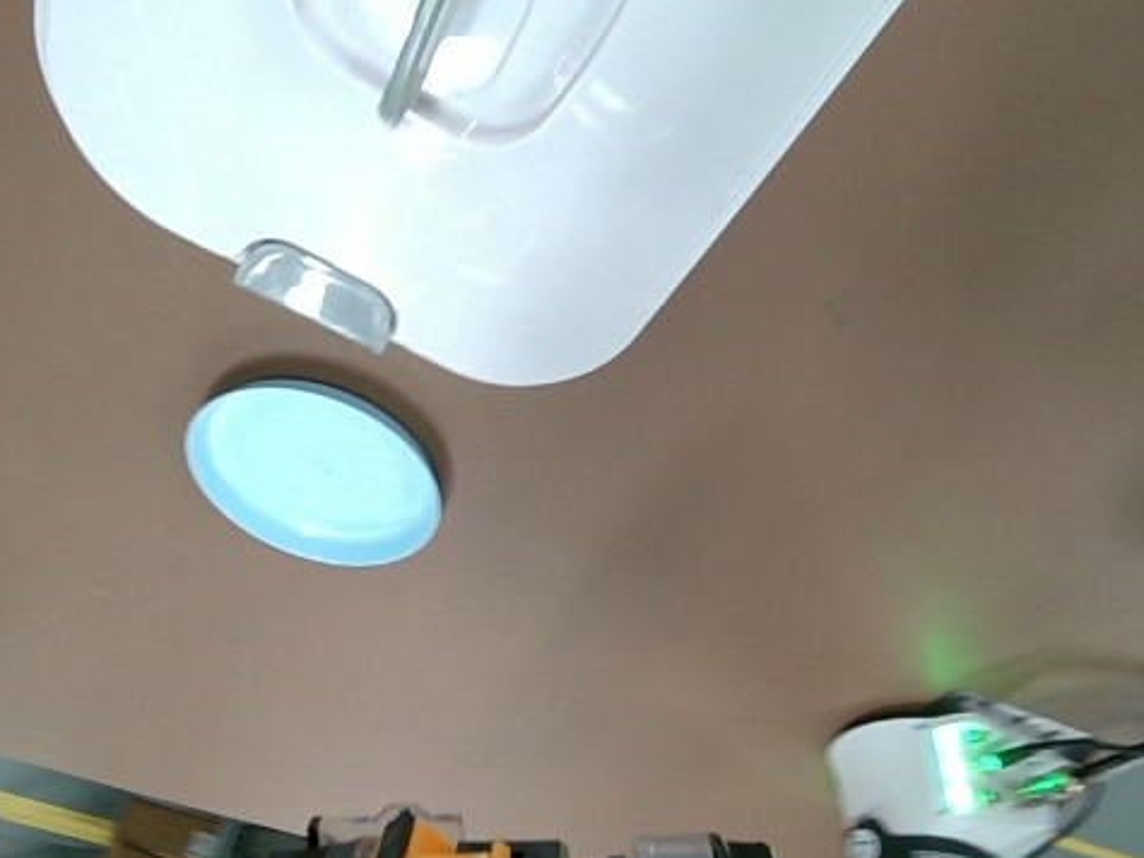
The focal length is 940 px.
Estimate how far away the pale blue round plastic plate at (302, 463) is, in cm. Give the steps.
Physical span ≈ 19.1 cm
Edges: (198, 413), (435, 532)
Span in pixels = √((435 - 198)² + (532 - 413)²) = 265 px
Depth = focal length · physical span / span in pixels = 940 · 19.1 / 265 = 67.8 cm
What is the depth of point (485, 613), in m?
0.82
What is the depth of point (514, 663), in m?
0.88
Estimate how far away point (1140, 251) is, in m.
0.48
